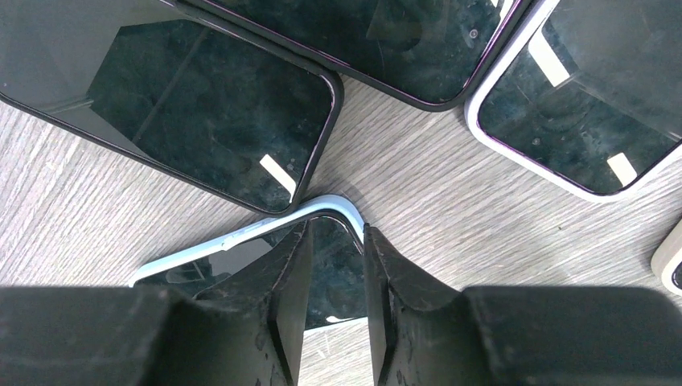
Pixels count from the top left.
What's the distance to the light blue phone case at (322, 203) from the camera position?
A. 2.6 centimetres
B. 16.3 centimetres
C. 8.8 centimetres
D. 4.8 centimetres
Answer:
B
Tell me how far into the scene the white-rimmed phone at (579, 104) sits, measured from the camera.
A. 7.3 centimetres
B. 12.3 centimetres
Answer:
B
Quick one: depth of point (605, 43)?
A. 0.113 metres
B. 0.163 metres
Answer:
A
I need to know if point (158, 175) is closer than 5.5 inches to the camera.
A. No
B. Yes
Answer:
A
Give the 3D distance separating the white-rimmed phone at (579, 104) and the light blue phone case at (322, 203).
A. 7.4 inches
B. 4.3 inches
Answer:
B
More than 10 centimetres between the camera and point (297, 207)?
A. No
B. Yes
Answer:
B
